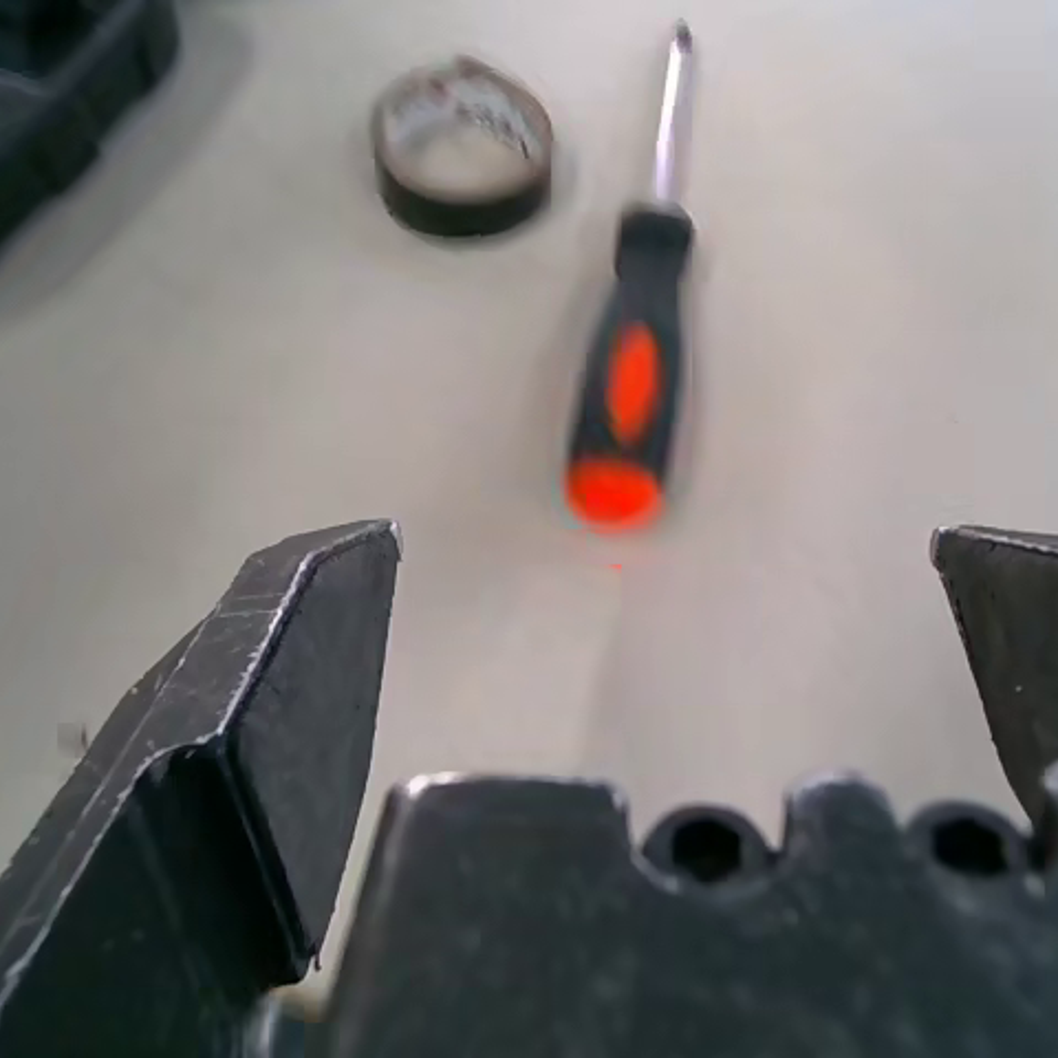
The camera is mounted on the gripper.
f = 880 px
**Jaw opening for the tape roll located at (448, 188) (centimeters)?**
4.8cm.

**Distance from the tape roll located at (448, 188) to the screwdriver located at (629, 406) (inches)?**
3.5in.

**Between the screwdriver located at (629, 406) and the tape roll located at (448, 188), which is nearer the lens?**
The screwdriver.

